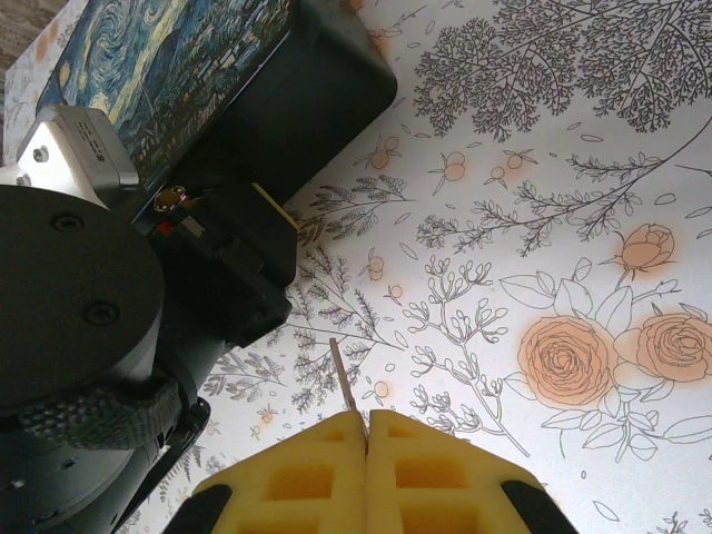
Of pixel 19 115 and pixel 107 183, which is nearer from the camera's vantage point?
pixel 107 183

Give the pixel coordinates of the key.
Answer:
(343,373)

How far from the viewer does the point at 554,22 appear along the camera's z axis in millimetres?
198

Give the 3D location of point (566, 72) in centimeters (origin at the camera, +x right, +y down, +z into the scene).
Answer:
(9.4, -8.7, 19.4)

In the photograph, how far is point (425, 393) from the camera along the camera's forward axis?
0.23 metres

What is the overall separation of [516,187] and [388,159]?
7.5cm

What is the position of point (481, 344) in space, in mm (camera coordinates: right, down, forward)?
(59, 37, 210)

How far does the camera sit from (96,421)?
8.1 centimetres

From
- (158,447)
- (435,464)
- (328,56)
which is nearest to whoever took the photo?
(435,464)

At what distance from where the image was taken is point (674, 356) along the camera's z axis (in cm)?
16.5

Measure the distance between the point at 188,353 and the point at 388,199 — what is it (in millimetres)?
134

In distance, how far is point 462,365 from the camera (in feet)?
0.70

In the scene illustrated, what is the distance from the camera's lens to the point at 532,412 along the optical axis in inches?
7.64

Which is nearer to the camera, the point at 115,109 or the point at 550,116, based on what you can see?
the point at 550,116

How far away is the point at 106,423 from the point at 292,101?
6.70 inches

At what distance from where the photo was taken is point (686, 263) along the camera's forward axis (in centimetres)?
16.5

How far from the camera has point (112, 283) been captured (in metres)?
0.09

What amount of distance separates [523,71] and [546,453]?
17.6 cm
